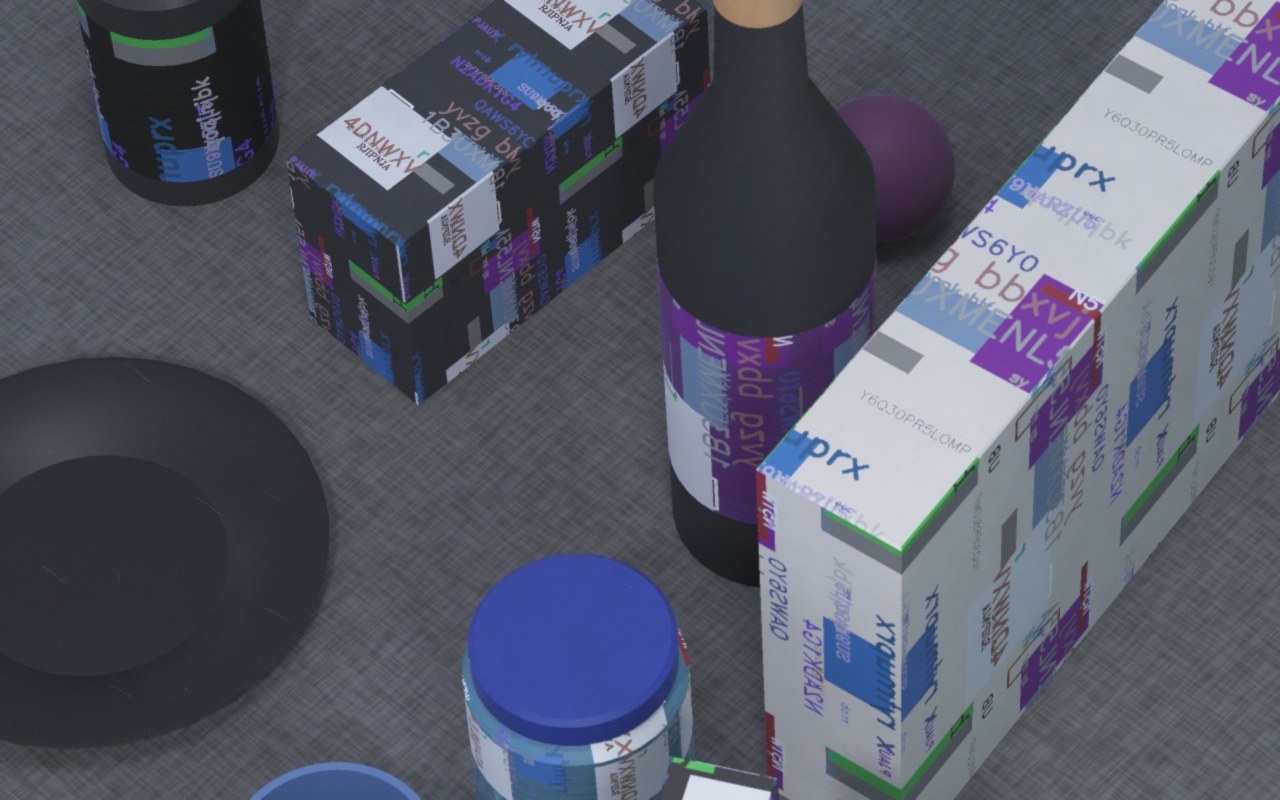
Operator: Depth comparison between the jar seen at [576, 683] and the spot at [1009, 137]: which is farther?
A: the spot at [1009, 137]
B: the jar seen at [576, 683]
Robot: A
Operator: Checking: how far is the box seen at [491, 176] from my camera right now?
A: 181 centimetres
B: 118 centimetres
Robot: A
Operator: Let me know the depth of the spot at [855, 310].
A: 80 centimetres
B: 37 centimetres
C: 170 centimetres
D: 365 centimetres
Robot: C
Operator: Compute the norm of the vector from the box seen at [491, 176] to the jar seen at [576, 683].
A: 18 centimetres
B: 26 centimetres
Robot: B
Operator: From the camera, how far is the spot at [583, 717]?
A: 85 centimetres
B: 45 centimetres
C: 161 centimetres
Robot: C
Operator: So how far away from us is the spot at [278, 701] in this picture?
A: 179 centimetres
B: 587 centimetres
C: 1064 centimetres
D: 324 centimetres
Robot: A
Operator: Estimate the distance from the camera to the spot at [489, 457].
A: 92 centimetres
B: 185 centimetres
Robot: B
Operator: Depth of the spot at [85, 729] from the viewer?
A: 177 centimetres
B: 326 centimetres
C: 96 centimetres
D: 601 centimetres
Robot: A
